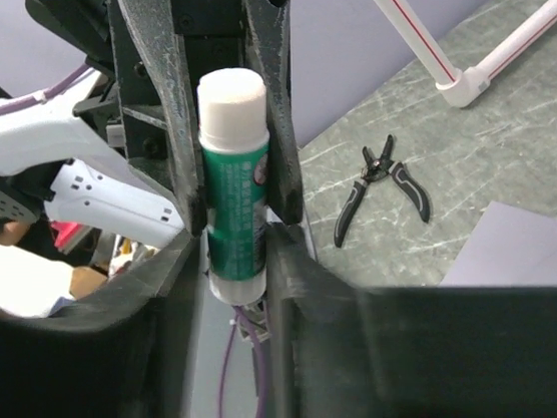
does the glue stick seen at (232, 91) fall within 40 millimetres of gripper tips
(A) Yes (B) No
(B) No
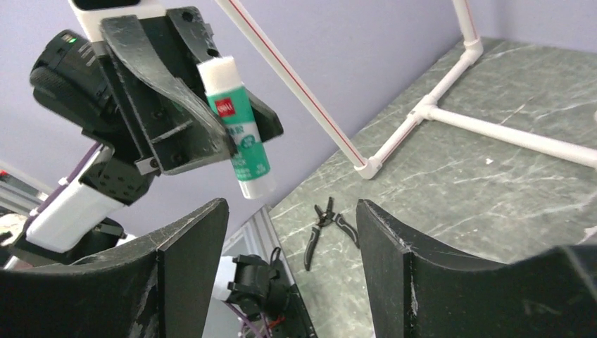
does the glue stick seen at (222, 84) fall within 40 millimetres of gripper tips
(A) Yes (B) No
(B) No
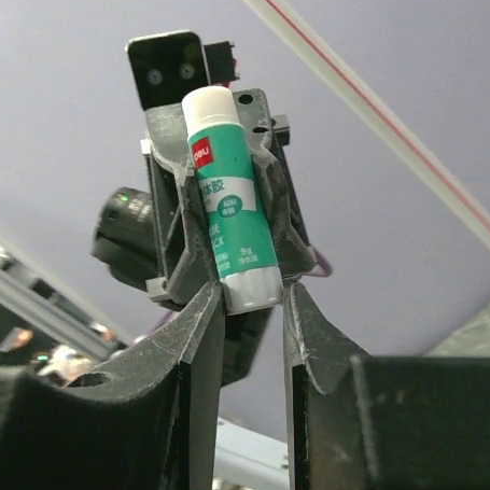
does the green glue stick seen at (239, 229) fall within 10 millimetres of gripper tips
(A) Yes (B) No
(B) No
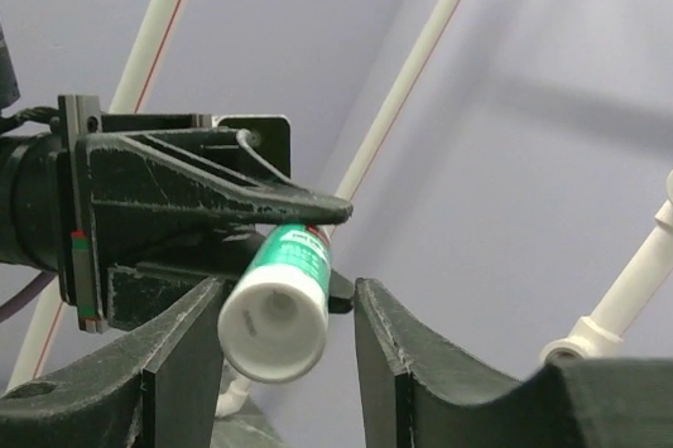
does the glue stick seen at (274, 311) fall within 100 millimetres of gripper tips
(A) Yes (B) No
(A) Yes
